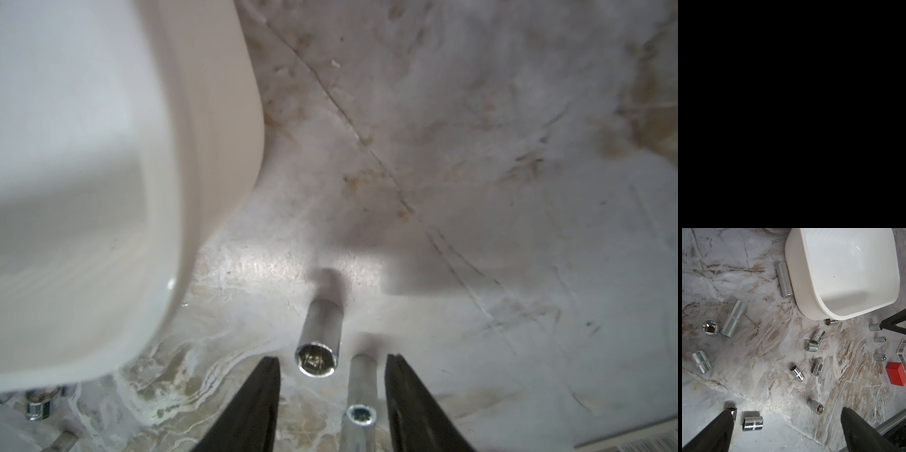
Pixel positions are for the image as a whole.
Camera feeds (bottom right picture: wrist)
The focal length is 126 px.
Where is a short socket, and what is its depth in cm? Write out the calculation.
Pixel: (752, 424)
Edges: (742, 424), (763, 422)
Size in pixels = sqrt((763 - 742)**2 + (424 - 422)**2) = 21 px
Actual size ~ 2.8 cm
Distance from the camera = focal length * actual size / size in pixels = 126 * 2.8 / 21 = 16.8 cm
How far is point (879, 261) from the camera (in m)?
0.28
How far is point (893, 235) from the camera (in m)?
0.25
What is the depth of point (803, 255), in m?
0.16
